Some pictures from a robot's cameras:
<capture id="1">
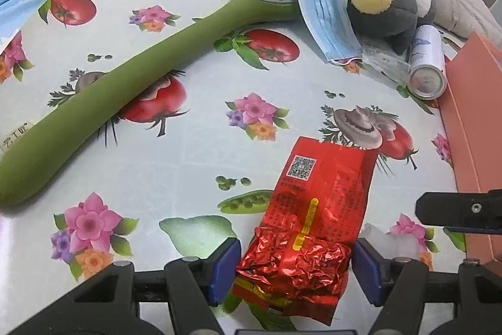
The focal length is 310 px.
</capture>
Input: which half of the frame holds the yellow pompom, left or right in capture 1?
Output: Right.
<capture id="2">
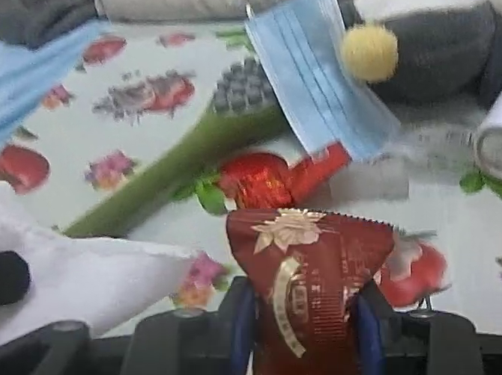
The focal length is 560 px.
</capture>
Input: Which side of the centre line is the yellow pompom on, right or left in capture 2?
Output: Right.
